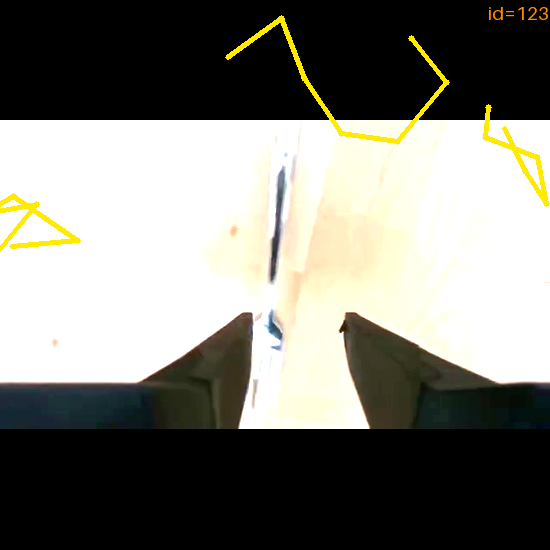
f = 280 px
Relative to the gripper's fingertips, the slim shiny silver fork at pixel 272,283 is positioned 13 mm left, 4 mm up and 36 mm forward.
